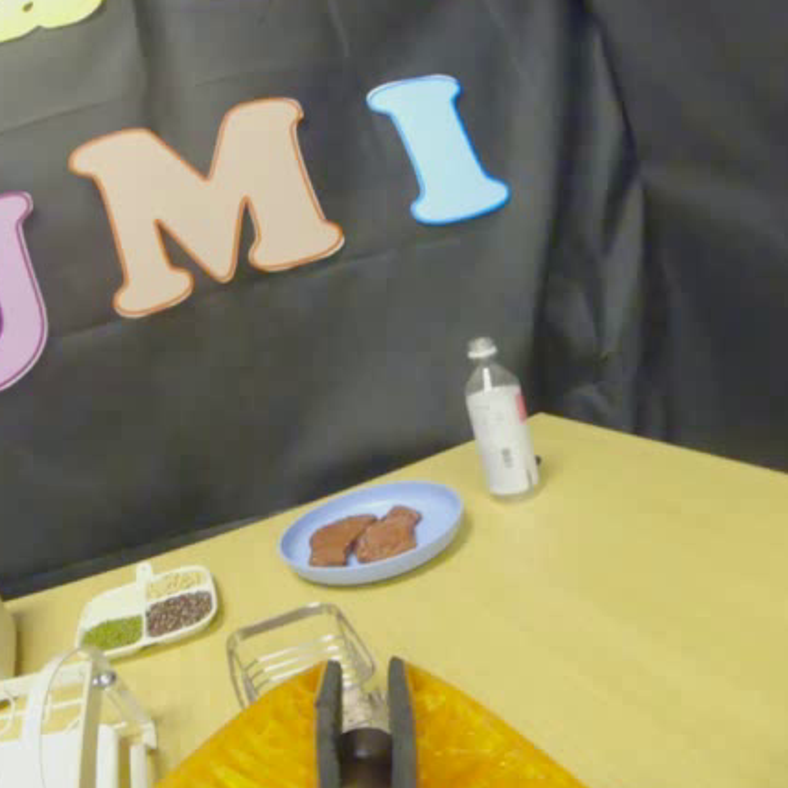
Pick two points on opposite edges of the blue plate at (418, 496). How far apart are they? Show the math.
Physical size ≈ 20.7 cm
Opposite edges: (287, 563), (462, 505)
Size in the image = √((462 − 287)² + (563 − 505)²) = 184 px
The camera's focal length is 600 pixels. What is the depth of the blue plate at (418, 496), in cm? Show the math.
Distance = focal length × physical size / size in the image = 600 × 20.7 / 184 = 67.5 cm
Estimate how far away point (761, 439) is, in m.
1.002
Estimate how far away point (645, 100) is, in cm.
91.2
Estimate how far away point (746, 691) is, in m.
0.283
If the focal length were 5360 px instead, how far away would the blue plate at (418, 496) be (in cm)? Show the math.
Distance = focal length × physical size / size in the image = 5360 × 20.7 / 184 = 603.0 cm
